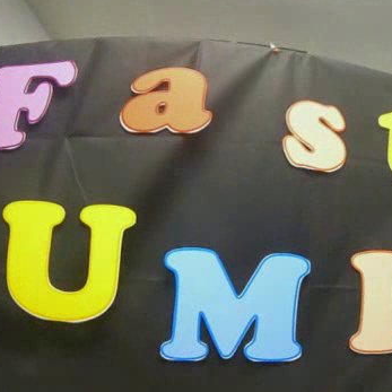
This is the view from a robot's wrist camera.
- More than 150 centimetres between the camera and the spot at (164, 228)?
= no
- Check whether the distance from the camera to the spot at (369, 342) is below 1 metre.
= yes
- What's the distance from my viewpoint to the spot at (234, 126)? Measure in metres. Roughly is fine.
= 0.94
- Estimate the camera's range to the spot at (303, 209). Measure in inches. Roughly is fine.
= 35
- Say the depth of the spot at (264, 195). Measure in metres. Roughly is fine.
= 0.89
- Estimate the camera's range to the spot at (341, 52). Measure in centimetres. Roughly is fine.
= 266
